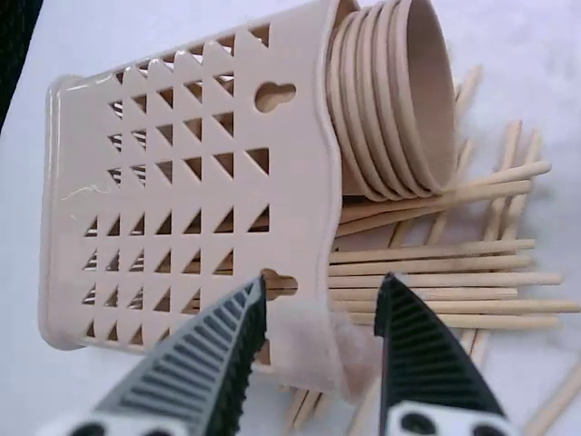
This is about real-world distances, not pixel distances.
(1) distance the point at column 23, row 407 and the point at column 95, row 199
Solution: approximately 23.2 centimeters
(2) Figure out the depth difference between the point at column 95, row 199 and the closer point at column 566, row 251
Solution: approximately 3.7 centimeters
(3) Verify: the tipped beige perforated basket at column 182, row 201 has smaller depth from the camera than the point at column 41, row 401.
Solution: yep
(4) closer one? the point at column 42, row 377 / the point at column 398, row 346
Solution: the point at column 398, row 346
